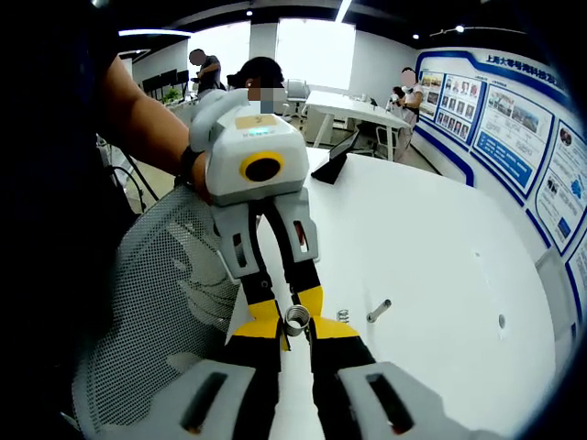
**I want to know how far the spot at (360, 114) is from the camera. Reply in plain English.**
I'd say 1.73 m.

**Work out how far the spot at (428, 128) is from the camera's viewpoint. Reply in plain English.**
The depth is 2.77 m.

**Can you measure the spot at (360, 114) to the spot at (173, 102)? Reply in plain English.**
Looks like 3.66 m.

**For this photo, is the spot at (338, 266) or the spot at (303, 352) closer to the camera? Reply in plain English.**
The spot at (303, 352) is nearer the lens.

